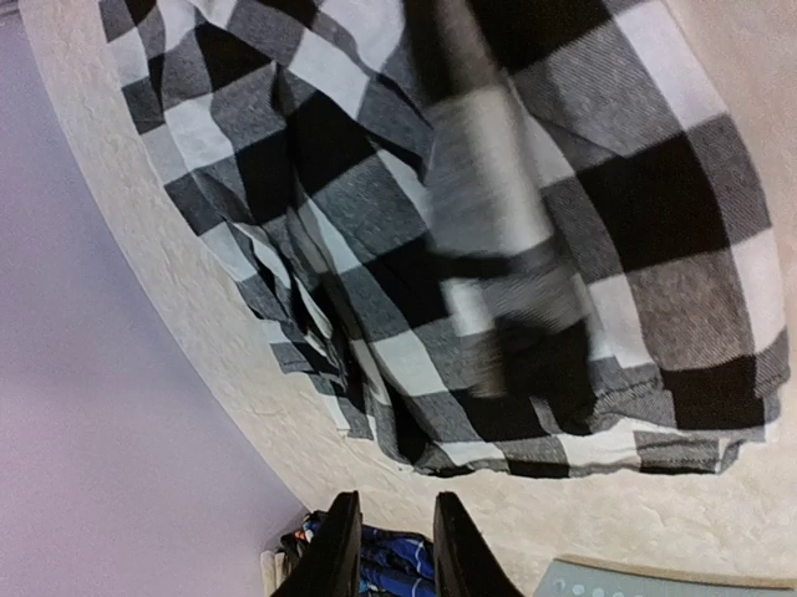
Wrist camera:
By how much should the gripper move forward to bring its tips level with the cloth at (538, 299), in centimetres? Answer: 7.5
From the jaws, how far left or right is the cloth at (538, 299), in centimetres? Positive means left. Answer: -5.3
up/down in my cam frame to face the cloth at (538, 299) Answer: up
